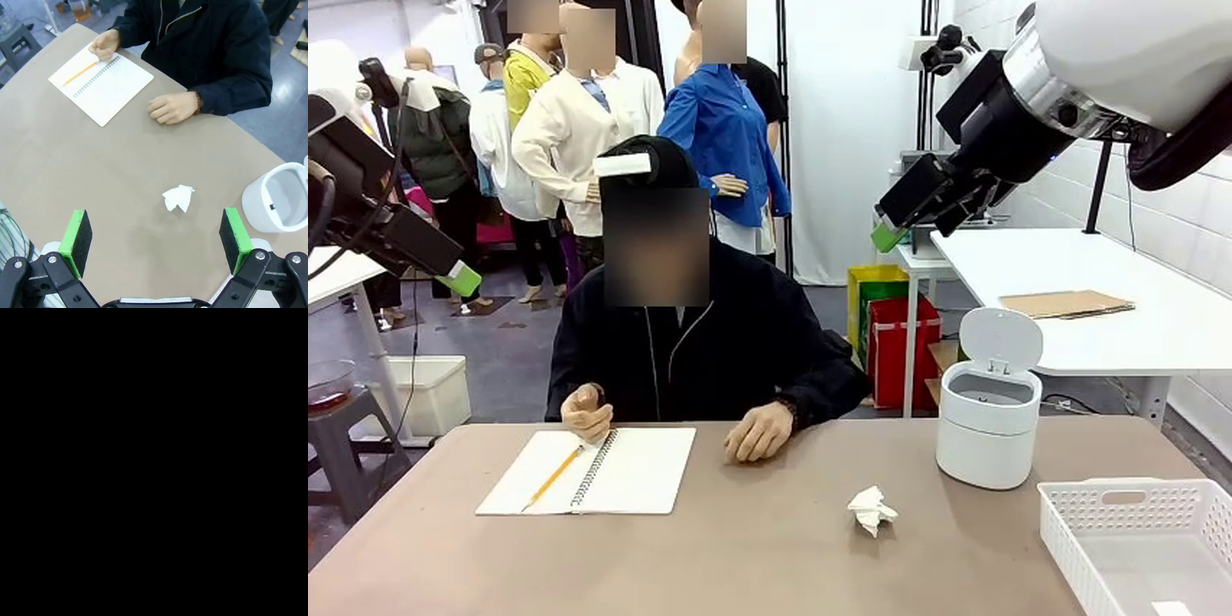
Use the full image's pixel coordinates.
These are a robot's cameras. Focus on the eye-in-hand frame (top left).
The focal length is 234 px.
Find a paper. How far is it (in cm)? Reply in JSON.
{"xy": [178, 198], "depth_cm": 55.2}
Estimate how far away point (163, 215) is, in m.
0.539
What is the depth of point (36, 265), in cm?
8.4
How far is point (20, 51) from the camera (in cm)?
178.0
